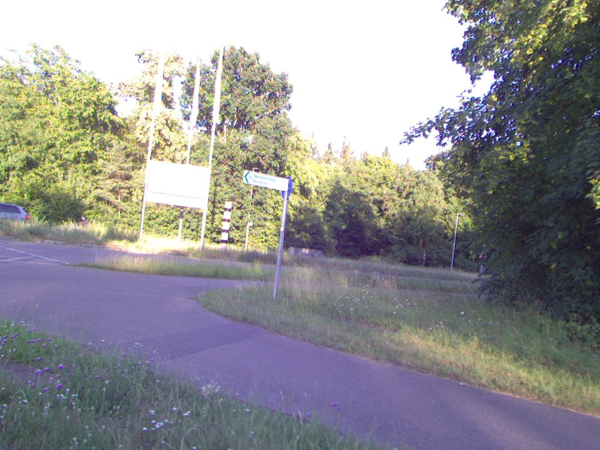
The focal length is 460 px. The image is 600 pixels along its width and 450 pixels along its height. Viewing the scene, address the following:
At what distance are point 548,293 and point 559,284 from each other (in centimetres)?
181

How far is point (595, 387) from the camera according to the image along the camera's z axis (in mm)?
5640

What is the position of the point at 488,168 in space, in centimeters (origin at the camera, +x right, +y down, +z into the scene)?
(361, -102, 905)

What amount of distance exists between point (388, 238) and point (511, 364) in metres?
59.9

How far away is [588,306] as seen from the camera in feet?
29.0

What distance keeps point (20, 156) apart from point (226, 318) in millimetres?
40699

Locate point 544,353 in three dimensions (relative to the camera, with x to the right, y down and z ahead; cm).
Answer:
(358, 181, 677)

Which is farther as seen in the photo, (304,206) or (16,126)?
(304,206)

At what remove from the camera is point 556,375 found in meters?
6.12

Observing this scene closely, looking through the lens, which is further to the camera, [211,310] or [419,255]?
[419,255]

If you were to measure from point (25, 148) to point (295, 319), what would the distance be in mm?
42568

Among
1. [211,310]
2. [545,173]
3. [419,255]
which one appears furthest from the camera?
[419,255]

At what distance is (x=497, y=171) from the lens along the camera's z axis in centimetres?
1073

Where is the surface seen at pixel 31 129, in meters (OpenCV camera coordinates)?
(-24.73, -8.45, 42.33)

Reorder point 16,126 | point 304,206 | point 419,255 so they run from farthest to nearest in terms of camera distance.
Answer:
point 419,255, point 304,206, point 16,126

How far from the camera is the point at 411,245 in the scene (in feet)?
228

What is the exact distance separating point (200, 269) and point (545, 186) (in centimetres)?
963

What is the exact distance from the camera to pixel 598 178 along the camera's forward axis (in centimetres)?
664

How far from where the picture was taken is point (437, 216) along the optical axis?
71.3 meters

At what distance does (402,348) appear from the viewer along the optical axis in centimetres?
669

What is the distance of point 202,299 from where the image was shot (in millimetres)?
8891

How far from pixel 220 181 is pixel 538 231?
39319 millimetres

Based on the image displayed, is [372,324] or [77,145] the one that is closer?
[372,324]
